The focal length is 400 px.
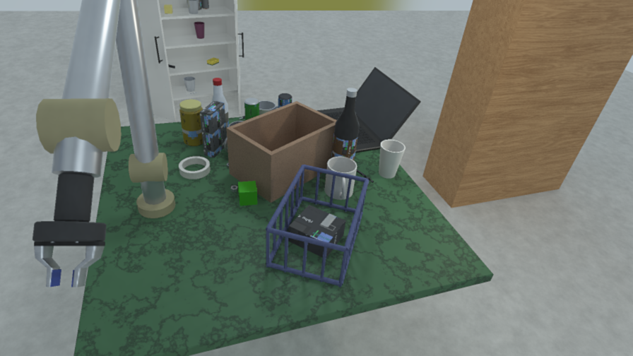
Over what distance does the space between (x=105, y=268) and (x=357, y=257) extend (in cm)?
61.7

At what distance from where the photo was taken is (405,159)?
2625 mm

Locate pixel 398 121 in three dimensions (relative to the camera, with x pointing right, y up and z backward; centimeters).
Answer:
(30.6, 21.1, -147.0)

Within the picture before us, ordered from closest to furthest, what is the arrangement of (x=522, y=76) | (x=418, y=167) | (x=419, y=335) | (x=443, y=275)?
(x=443, y=275)
(x=419, y=335)
(x=522, y=76)
(x=418, y=167)

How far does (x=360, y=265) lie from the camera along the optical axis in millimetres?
1014

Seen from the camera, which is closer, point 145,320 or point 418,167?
point 145,320

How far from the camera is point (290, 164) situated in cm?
117.6

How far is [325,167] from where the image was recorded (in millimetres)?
1332

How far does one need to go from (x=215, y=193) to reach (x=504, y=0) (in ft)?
4.80

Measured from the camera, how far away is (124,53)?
903 millimetres

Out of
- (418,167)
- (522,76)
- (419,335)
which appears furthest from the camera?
(418,167)

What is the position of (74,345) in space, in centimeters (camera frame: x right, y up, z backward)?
(-87.8, -60.6, -143.7)

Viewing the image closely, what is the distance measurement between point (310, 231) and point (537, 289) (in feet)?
4.43

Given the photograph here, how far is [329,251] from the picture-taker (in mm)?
1032

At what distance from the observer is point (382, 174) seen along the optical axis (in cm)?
133.6

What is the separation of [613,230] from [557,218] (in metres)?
0.29

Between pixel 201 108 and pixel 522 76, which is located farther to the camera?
pixel 522 76

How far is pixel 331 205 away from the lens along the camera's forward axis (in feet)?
3.88

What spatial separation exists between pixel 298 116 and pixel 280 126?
8.0 centimetres

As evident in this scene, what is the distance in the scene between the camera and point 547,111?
2023 mm

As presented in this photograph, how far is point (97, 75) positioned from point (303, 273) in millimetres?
613

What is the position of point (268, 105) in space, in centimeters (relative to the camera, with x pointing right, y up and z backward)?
(-19.4, 29.0, -158.5)
